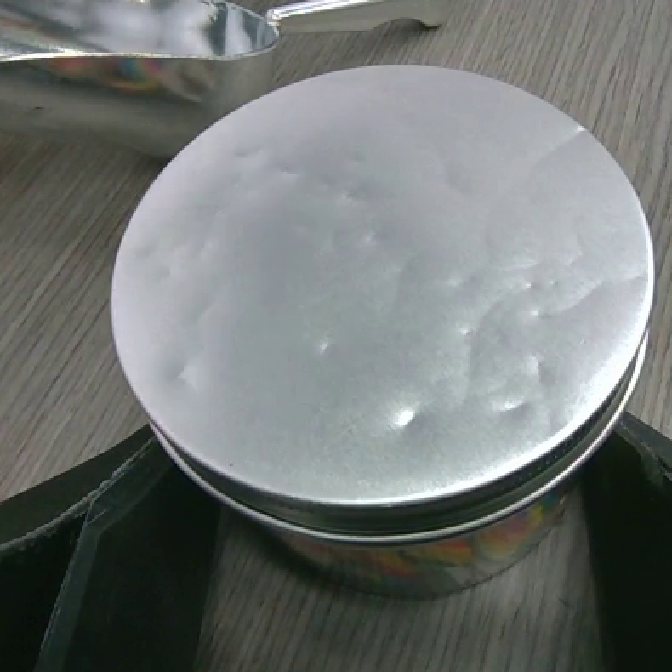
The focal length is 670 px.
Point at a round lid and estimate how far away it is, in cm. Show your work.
Location: (381, 286)
Opposite edges: (114, 339), (650, 240)
Size in the image = √((650 - 114)² + (339 - 240)²) = 545 px
Physical size ≈ 7.7 cm
Distance from the camera = focal length · physical size / size in the image = 670 · 7.7 / 545 = 9.5 cm
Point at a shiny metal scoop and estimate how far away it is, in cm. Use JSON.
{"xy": [50, 56], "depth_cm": 14.4}
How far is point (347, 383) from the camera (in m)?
0.088
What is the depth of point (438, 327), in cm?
9.1
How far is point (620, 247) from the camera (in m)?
0.096
